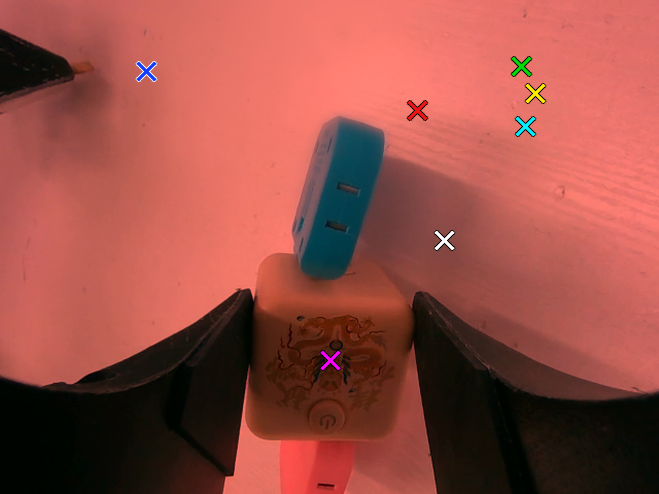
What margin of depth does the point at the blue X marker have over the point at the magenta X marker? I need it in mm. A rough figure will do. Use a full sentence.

Seen from the camera, the point at the blue X marker lies further off than the point at the magenta X marker by about 145 mm.

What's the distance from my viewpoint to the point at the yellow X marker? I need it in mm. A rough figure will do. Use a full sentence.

Seen from the camera, the point at the yellow X marker lies at a depth of 164 mm.

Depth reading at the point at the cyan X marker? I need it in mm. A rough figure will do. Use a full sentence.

Along the camera's viewing axis, the point at the cyan X marker is 166 mm out.

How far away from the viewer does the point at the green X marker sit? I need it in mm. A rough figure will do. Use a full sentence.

The depth of the point at the green X marker is 166 mm.

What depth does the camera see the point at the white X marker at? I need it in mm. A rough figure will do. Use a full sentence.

The camera is separated from the point at the white X marker by 184 mm.

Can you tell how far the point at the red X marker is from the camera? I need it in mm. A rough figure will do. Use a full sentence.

The camera is separated from the point at the red X marker by 188 mm.

